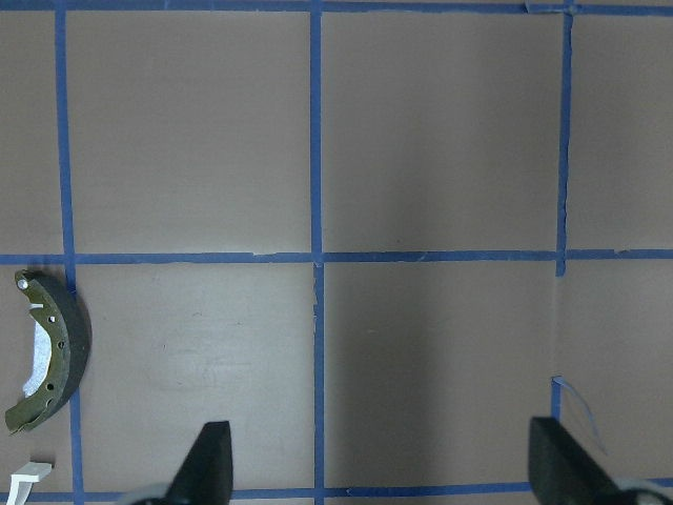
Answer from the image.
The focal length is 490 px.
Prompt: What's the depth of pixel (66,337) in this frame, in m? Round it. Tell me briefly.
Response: Seen from the camera, pixel (66,337) lies at a depth of 0.45 meters.

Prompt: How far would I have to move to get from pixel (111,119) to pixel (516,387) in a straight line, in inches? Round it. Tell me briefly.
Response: The distance from pixel (111,119) to pixel (516,387) is 19 inches.

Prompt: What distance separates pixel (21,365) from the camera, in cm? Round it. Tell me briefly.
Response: The z-distance from the camera to pixel (21,365) is 48 centimeters.

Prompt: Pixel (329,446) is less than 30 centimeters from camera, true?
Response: no

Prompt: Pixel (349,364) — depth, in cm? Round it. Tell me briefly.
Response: The z-distance from the camera to pixel (349,364) is 49 centimeters.

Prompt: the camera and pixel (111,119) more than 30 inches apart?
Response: no

